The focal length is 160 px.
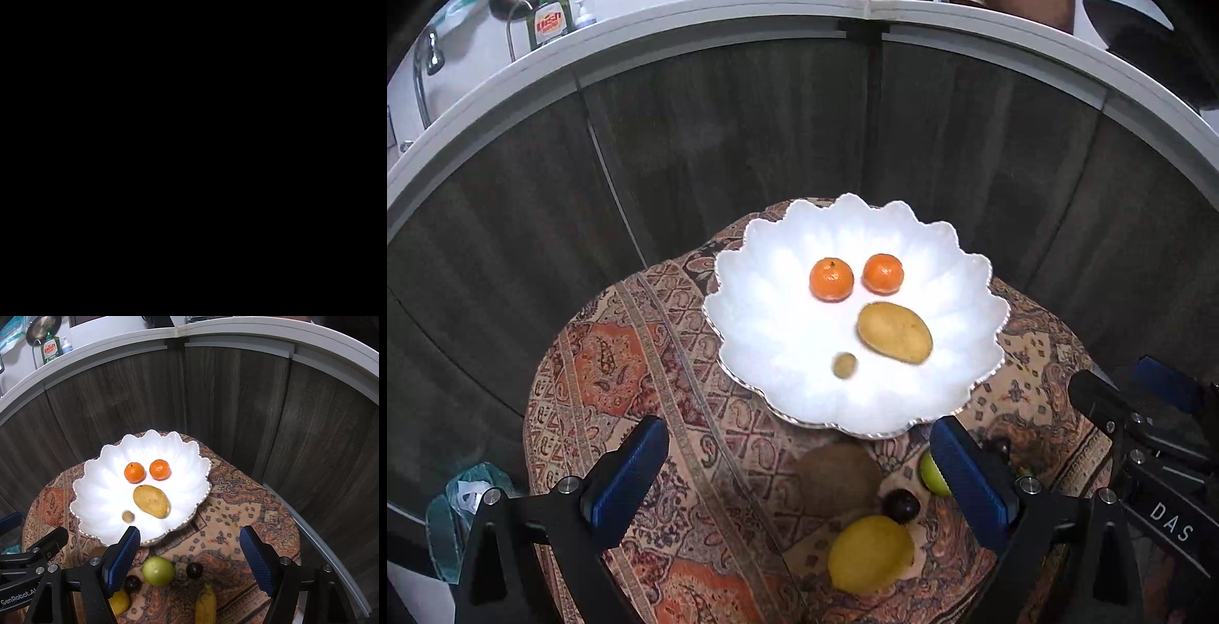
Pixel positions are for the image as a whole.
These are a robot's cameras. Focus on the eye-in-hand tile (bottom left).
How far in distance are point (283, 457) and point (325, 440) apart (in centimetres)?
11.5

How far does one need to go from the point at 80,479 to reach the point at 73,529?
4.46 inches

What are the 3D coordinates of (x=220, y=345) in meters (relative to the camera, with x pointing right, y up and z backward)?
(0.073, 0.302, -0.302)

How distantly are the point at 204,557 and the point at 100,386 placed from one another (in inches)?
20.32

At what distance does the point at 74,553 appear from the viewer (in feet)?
0.772

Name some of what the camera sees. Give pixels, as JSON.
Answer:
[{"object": "white countertop", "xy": [213, 329]}, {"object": "green dish-soap bottle", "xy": [50, 349]}, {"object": "pump dispenser", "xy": [66, 345]}]

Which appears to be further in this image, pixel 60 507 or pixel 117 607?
pixel 60 507

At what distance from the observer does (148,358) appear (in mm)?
416

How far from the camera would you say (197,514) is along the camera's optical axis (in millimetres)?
293

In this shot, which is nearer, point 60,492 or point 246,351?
point 246,351

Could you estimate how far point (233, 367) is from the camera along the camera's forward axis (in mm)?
312

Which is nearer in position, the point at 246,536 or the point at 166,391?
the point at 246,536

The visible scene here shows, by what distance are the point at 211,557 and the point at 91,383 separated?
535 millimetres

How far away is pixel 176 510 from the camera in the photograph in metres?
0.297

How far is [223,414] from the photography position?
427 millimetres

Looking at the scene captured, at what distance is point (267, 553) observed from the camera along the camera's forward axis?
0.075 m

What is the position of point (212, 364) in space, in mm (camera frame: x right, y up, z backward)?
(58, 281, -362)

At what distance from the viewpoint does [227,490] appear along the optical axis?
0.331 metres
